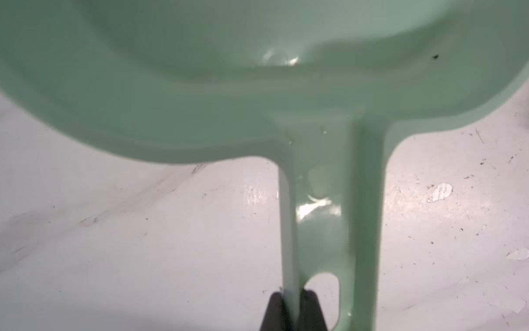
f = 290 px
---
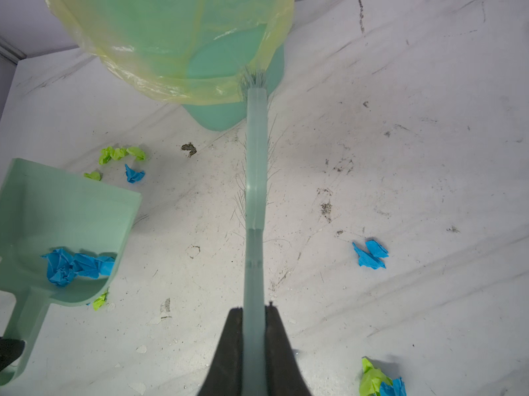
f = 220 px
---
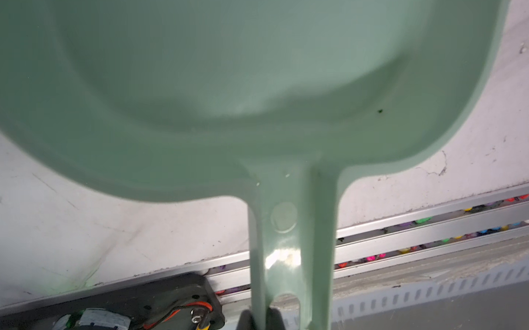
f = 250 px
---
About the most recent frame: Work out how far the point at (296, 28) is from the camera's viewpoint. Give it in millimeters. 97 mm
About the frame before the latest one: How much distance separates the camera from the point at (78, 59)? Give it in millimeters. 500 mm
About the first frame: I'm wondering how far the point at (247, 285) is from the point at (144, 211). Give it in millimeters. 106 mm
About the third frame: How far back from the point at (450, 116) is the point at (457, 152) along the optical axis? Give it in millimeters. 67 mm
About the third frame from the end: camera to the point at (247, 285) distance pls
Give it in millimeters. 268 mm
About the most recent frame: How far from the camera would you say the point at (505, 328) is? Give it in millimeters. 305 mm
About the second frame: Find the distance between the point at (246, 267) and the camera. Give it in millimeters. 92 mm
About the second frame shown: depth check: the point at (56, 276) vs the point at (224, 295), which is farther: the point at (224, 295)
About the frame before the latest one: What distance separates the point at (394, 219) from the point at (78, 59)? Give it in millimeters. 733 mm
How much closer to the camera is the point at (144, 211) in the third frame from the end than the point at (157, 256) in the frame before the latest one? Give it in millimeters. 105 mm
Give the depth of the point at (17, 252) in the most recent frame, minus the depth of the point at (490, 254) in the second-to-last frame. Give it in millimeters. -134 mm
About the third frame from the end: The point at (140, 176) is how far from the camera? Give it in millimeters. 247 mm
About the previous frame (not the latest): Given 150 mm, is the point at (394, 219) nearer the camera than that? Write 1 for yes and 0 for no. 0
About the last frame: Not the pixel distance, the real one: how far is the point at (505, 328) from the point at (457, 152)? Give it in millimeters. 315 mm
